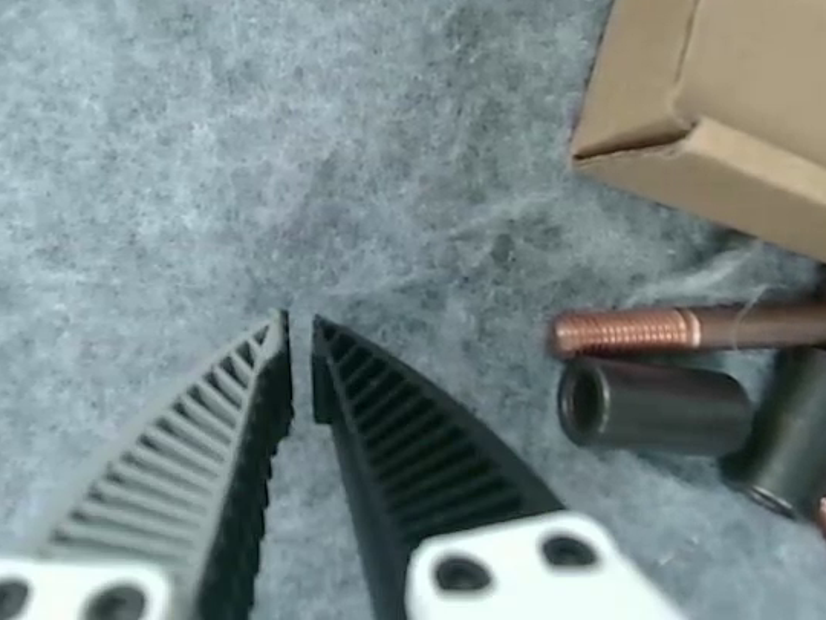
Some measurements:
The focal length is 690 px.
The real-world width of the sleeve is close to 1.7 centimetres.
The actual length of the sleeve is close to 3.7 centimetres.
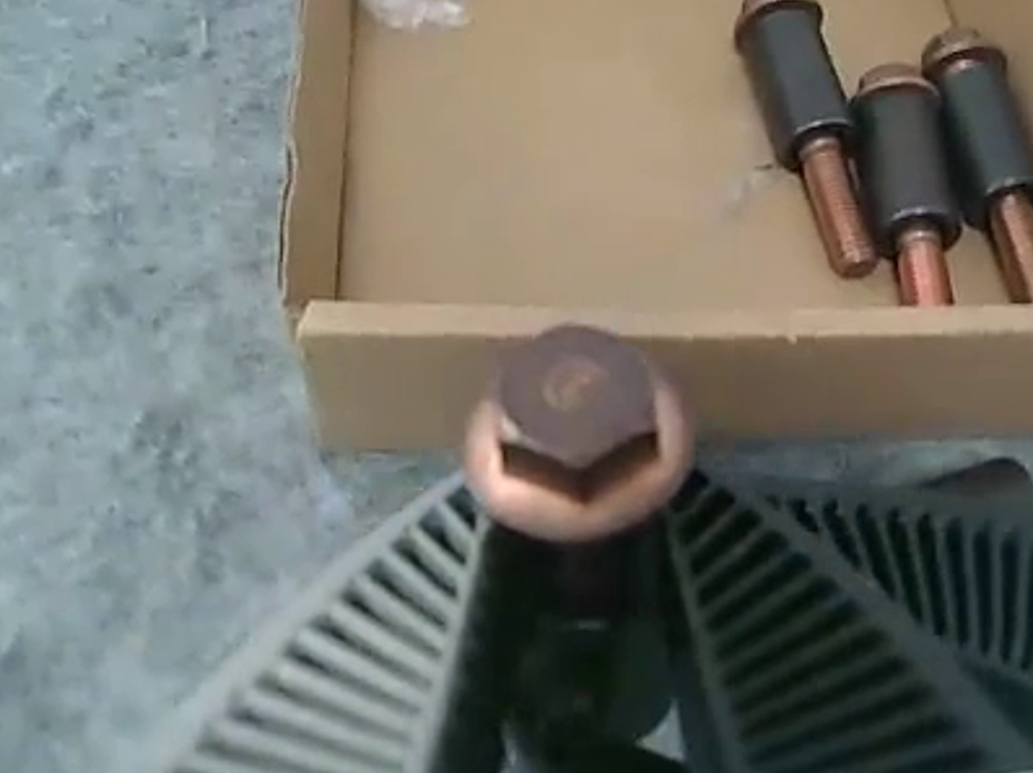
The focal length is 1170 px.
The real-world width of the bolt is close to 1.9 centimetres.
